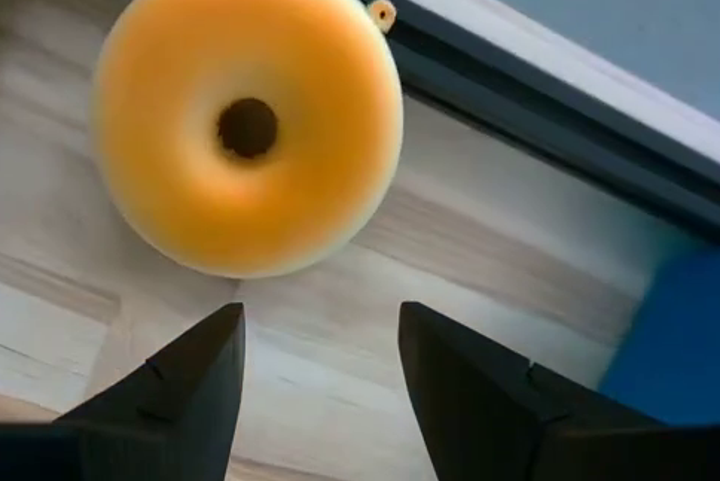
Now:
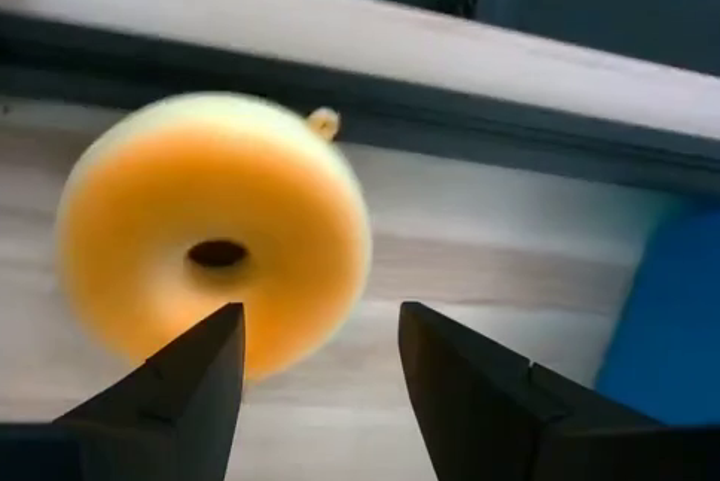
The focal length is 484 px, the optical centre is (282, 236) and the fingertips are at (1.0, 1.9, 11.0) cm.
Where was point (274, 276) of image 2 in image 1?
[300, 158]
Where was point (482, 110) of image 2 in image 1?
[510, 67]
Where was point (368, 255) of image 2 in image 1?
[393, 164]
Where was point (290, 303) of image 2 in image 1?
[308, 195]
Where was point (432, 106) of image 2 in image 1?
[474, 52]
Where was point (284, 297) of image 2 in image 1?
[304, 185]
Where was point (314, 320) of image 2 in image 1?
[324, 222]
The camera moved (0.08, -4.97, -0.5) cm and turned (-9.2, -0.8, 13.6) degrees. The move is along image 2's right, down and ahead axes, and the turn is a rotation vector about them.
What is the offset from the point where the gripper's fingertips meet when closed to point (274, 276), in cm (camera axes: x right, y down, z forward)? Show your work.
In image 1: (300, 158)
Lens distortion: small
With the camera's turn undone = (300, 158) rotated by (9.2, 0.8, -13.6) degrees = (279, 73)
Shift in y = 73 - 276 = -203 px
Pixels from centre = 73 - 236 = -163 px
Depth = (focal length × move down - pixels from centre × move ahead) / shift = (484 × (-4.97) - (-163) × (-0.5)) / (-203) = (-2405.48 - 81.5) / (-203) = -2486.98 / (-203) = 12.3 cm
Right of the camera = (x - centre x) × depth / focal length = (274 - 282) × 12.3 / 484 = -0.2 cm
Down from the camera = (y - centre y) × depth / focal length = (276 - 236) × 12.3 / 484 = 1.0 cm
Offset = (right, down, depth) - fingertips = (-0.2, 1.0, 12.3) - (1.0, 1.9, 11.0) = (-1.2, -0.9, 1.3) cm
Would closing now pinch that exact spot? no
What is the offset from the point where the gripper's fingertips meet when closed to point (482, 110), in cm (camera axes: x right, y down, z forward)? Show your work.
In image 1: (510, 67)
Lens distortion: small
With the camera's turn undone = (510, 67) rotated by (9.2, 0.8, -13.6) degrees = (478, -83)
Shift in y = -83 - 110 = -193 px
Pixels from centre = -83 - 236 = -319 px
Depth = (focal length × move down - pixels from centre × move ahead) / shift = (484 × (-4.97) - (-319) × (-0.5)) / (-193) = (-2405.48 - 159.5) / (-193) = -2564.98 / (-193) = 13.3 cm
Right of the camera = (x - centre x) × depth / focal length = (482 - 282) × 13.3 / 484 = 5.5 cm
Down from the camera = (y - centre y) × depth / focal length = (110 - 236) × 13.3 / 484 = -3.5 cm
Offset = (right, down, depth) - fingertips = (5.5, -3.5, 13.3) - (1.0, 1.9, 11.0) = (4.5, -5.4, 2.3) cm
Would closing now pinch that exact spot? no
